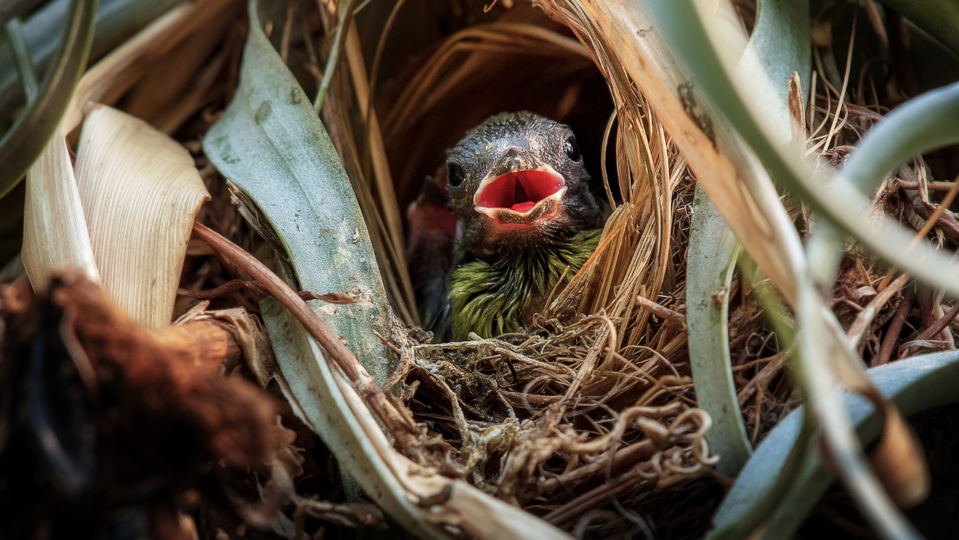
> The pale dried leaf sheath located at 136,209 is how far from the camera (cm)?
16.3 cm
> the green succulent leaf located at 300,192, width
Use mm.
19 mm
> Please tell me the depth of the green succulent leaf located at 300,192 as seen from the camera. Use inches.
6.9 in
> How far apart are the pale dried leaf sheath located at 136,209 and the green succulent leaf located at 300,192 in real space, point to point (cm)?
3.1 cm
